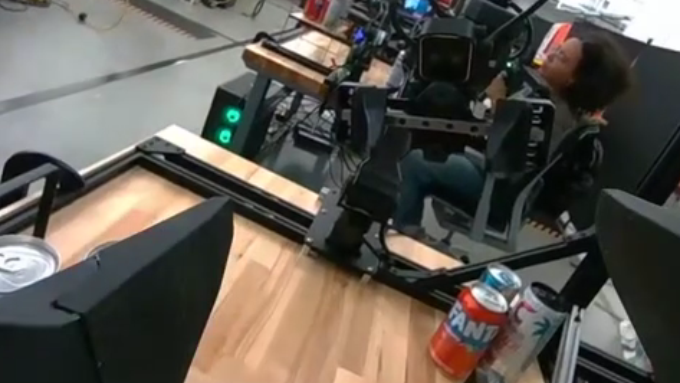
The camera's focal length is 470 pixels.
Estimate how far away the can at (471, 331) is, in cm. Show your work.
Actual size: about 6.2 cm
Edges: (447, 316), (489, 343)
Size in pixels = sqrt((489 - 447)^2 + (343 - 316)^2) = 50 px
Distance = focal length * actual size / size in pixels = 470 * 6.2 / 50 = 58.3 cm
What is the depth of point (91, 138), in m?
2.347
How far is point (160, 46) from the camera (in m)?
3.897
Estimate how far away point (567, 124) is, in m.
1.924
